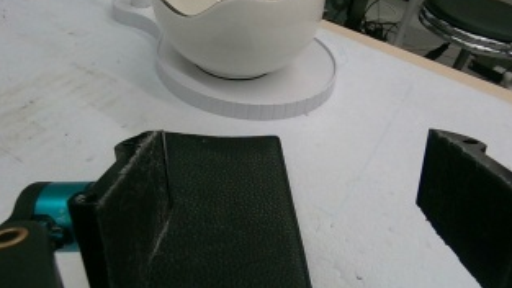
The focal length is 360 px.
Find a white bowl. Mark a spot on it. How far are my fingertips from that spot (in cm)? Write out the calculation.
Where the fingertips would meet: at (294, 192), depth ≈ 11.2 cm
White bowl: at (239, 20), depth ≈ 23.1 cm
Ahead = object depth − fingertip depth = 23.1 − 11.2 = 11.9 cm
Right of the fingertips ≈ -2.6 cm
Down from the fingertips ≈ -10.5 cm
Distance = √(ahead² + right² + down²) = √(11.9² + (-2.6)² + (-10.5)²) = 16.1 cm
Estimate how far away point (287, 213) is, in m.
0.202
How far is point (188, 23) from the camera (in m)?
0.241
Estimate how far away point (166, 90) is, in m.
0.295
